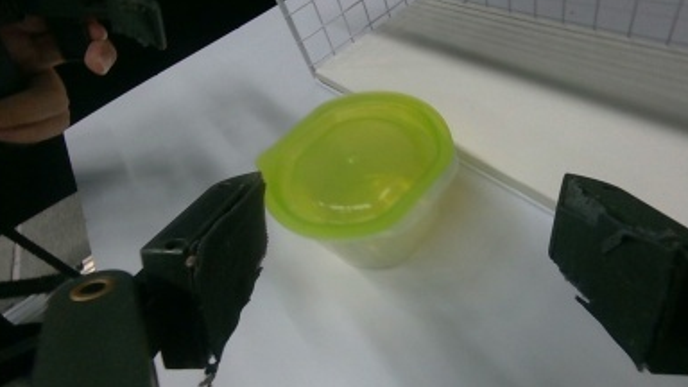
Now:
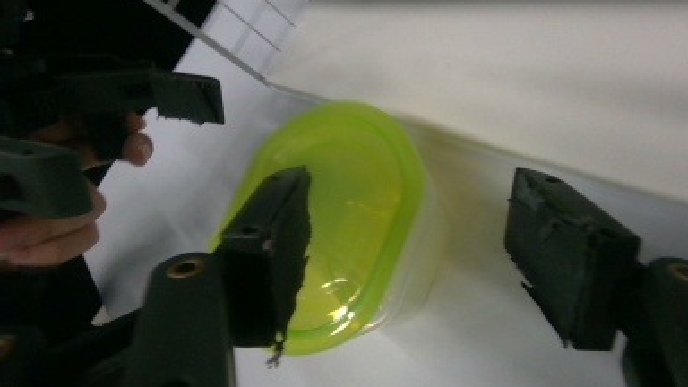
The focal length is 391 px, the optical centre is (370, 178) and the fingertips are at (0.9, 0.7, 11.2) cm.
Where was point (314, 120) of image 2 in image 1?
[374, 101]
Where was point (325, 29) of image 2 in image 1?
[377, 53]
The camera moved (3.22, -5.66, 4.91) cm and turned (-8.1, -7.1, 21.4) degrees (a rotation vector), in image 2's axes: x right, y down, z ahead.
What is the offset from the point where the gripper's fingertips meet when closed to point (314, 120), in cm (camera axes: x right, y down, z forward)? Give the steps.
Match in image 1: (374, 101)
Lens distortion: small
With the camera's turn undone = (374, 101) rotated by (8.1, 7.1, -21.4) degrees = (382, 37)
Parallax in y = 37 − 120 = -83 px
Pixels from centre = 37 − 178 = -141 px
Depth = (focal length × move down − pixels from centre × move ahead) ÷ parallax = (391 × (-5.66) − (-141) × 4.91) ÷ (-83) = (-2213.06 − (-692.31)) ÷ (-83) = -1520.75 ÷ (-83) = 18.3 cm
Right of the camera = (x − centre x) × depth ÷ focal length = (314 − 370) × 18.3 ÷ 391 = -2.6 cm
Down from the camera = (y − centre y) × depth ÷ focal length = (120 − 178) × 18.3 ÷ 391 = -2.7 cm
Offset = (right, down, depth) − fingertips = (-2.6, -2.7, 18.3) − (0.9, 0.7, 11.2) = (-3.5, -3.4, 7.1) cm
Between the fingers? no
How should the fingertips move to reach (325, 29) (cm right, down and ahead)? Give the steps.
Match in image 1: (377, 53)
Lens distortion: small
With the camera's turn undone = (377, 53) rotated by (8.1, 7.1, -21.4) degrees = (367, -13)
Parallax in x = 367 − 325 = 42 px
Pixels from centre = 367 − 370 = -3 px
Depth = (focal length × move right − pixels from centre × move ahead) ÷ parallax = (391 × 3.22 − (-3) × 4.91) ÷ 42 = (1259.02 − (-14.73)) ÷ 42 = 1273.75 ÷ 42 = 30.3 cm
Right of the camera = (x − centre x) × depth ÷ focal length = (325 − 370) × 30.3 ÷ 391 = -3.5 cm
Down from the camera = (y − centre y) × depth ÷ focal length = (29 − 178) × 30.3 ÷ 391 = -11.5 cm
Offset = (right, down, depth) − fingertips = (-3.5, -11.5, 30.3) − (0.9, 0.7, 11.2) = (-4.4, -12.2, 19.1) cm
Between the fingers? no
